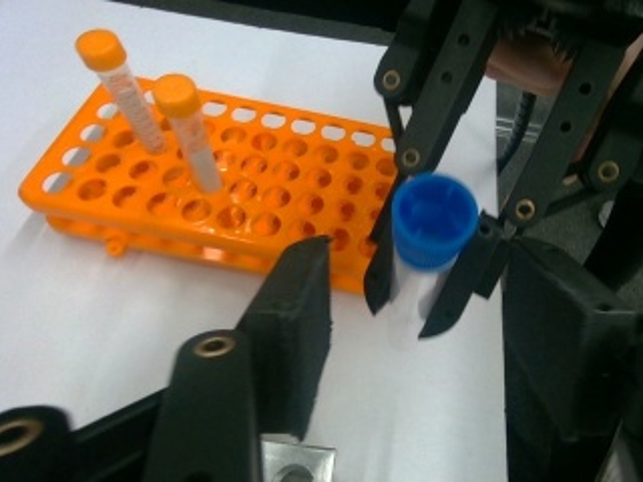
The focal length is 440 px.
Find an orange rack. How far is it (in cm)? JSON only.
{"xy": [304, 161], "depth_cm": 30.1}
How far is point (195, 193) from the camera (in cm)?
27.8
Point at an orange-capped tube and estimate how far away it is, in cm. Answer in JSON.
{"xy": [99, 49], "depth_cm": 22.0}
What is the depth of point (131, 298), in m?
0.29
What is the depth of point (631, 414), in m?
0.07
